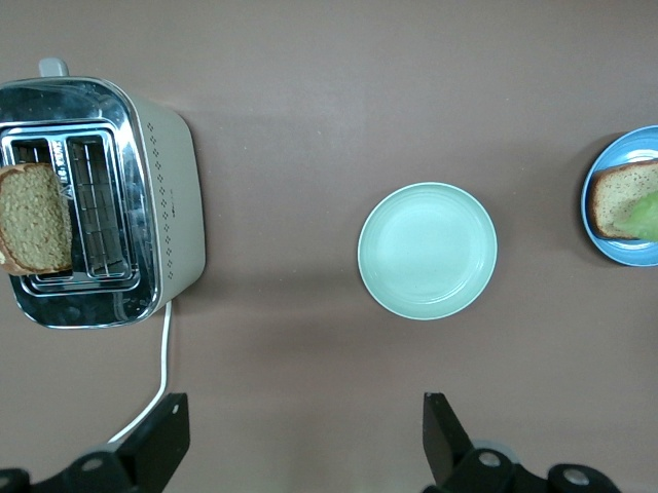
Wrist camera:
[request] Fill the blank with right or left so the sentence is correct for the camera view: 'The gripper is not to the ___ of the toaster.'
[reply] Left
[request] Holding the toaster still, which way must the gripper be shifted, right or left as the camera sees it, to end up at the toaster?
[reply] Left
